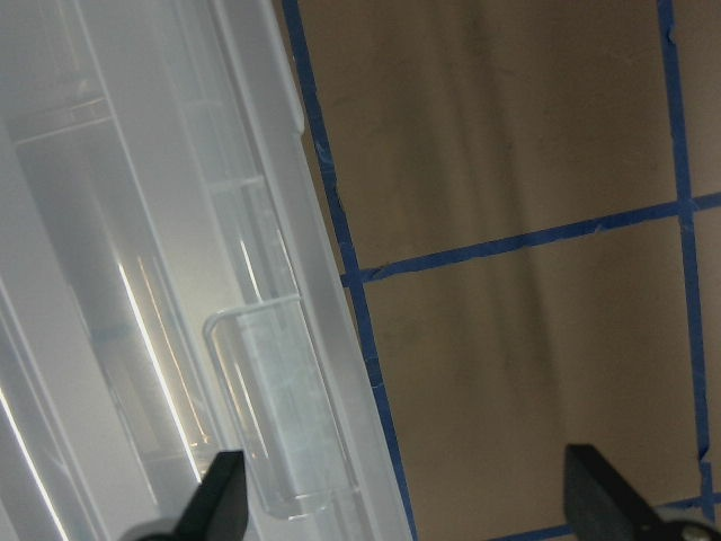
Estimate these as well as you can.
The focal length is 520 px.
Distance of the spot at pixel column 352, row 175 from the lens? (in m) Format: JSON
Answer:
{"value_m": 0.357}
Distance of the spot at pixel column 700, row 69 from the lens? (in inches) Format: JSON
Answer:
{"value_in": 13.6}
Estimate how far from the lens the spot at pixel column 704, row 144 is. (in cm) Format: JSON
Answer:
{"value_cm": 35.6}
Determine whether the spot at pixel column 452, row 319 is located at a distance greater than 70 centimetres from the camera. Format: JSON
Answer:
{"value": false}
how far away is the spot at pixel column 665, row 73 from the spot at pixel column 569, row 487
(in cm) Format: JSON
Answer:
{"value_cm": 31.3}
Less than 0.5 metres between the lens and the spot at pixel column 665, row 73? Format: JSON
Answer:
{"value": true}
